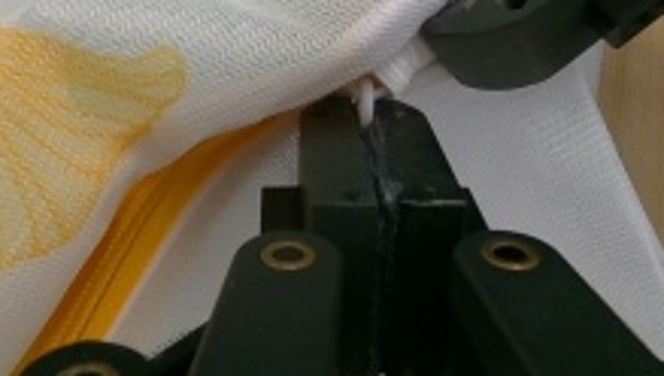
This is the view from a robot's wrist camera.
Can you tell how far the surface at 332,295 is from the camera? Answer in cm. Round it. roughly 7 cm
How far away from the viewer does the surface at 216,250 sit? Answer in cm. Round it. roughly 13 cm
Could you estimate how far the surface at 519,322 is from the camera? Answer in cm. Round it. roughly 6 cm
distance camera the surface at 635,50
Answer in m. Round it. roughly 0.25 m
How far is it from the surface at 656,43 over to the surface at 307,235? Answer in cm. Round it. roughly 23 cm
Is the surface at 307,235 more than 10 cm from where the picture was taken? no
